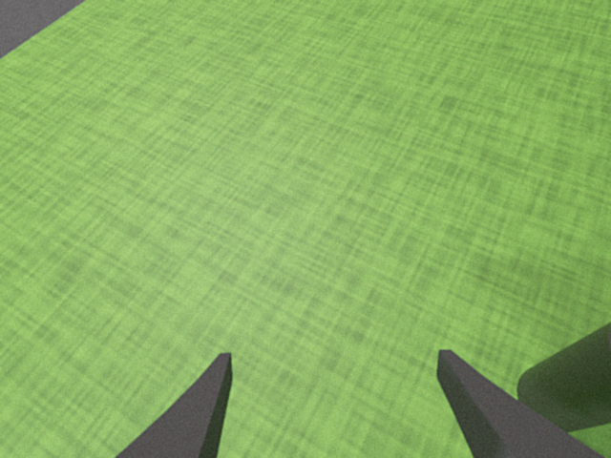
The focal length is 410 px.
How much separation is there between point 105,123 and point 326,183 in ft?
0.545

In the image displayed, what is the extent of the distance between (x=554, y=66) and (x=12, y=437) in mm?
395

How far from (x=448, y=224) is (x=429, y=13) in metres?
0.209

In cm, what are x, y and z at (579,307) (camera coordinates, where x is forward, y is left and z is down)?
(20.2, -13.6, 3.9)

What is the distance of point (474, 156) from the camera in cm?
25.6

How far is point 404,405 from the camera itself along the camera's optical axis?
18.3 cm

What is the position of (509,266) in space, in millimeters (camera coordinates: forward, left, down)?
(216, -108, 20)

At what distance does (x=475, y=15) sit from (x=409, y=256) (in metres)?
0.236

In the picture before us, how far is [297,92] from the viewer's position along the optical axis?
29.7cm

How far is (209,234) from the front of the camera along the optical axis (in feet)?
0.774

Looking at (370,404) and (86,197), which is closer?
(370,404)

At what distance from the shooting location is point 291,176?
25.6cm

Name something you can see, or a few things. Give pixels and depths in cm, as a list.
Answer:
- cylinder (572, 384): 14.1 cm

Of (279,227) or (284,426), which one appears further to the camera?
(279,227)

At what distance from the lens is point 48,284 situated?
22.4 cm

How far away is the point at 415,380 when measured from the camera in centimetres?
18.8

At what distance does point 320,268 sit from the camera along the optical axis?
0.221 metres

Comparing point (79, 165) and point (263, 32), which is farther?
point (263, 32)
